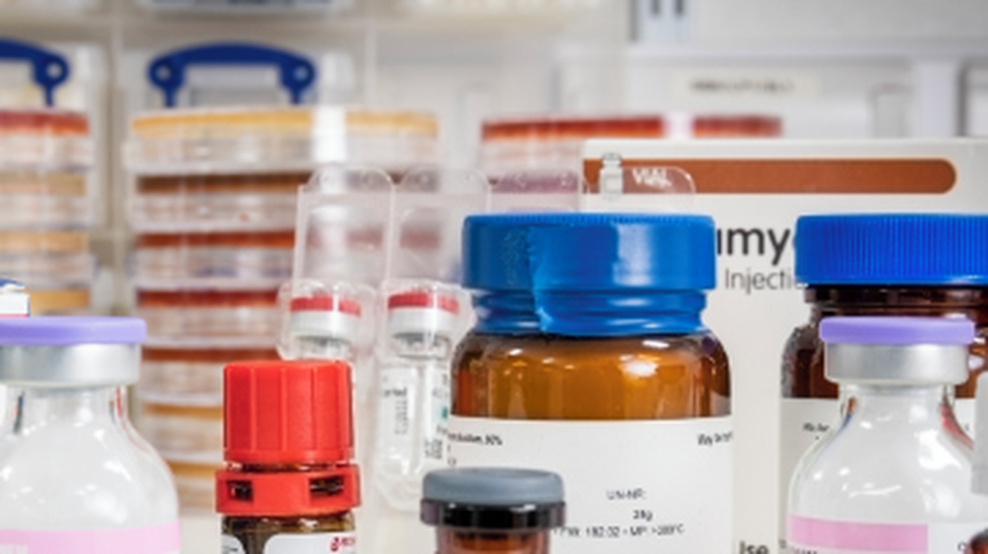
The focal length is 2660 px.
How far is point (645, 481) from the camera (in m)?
0.40
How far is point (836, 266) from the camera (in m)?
0.41
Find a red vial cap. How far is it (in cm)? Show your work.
Position in the image: (287, 413)
Edges: (225, 413), (350, 410)
Size in pixels = sqrt((350 - 225)^2 + (413 - 410)^2) = 125 px
Real size ≈ 2.0 cm
Distance = focal length * real size / size in pixels = 2660 * 2.0 / 125 = 42.6 cm
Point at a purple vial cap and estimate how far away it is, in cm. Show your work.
Position in the image: (896, 331)
Edges: (820, 331), (972, 331)
Size in pixels = 972 - 820 = 152 px
Real size ≈ 2.2 cm
Distance = focal length * real size / size in pixels = 2660 * 2.2 / 152 = 38.5 cm
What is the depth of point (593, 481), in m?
0.40
